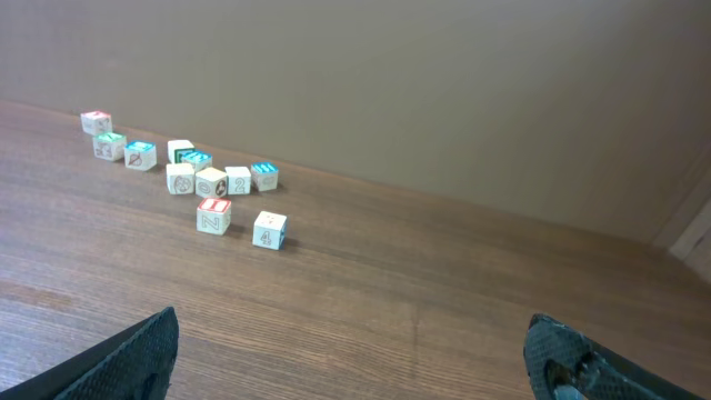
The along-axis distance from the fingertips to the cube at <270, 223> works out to 0.28 m.
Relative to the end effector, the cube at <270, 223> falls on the left.
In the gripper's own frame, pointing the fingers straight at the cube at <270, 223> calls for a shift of 0.09 m left and 0.12 m down.
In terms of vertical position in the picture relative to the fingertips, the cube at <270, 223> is further up.
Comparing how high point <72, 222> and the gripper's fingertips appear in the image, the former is higher.
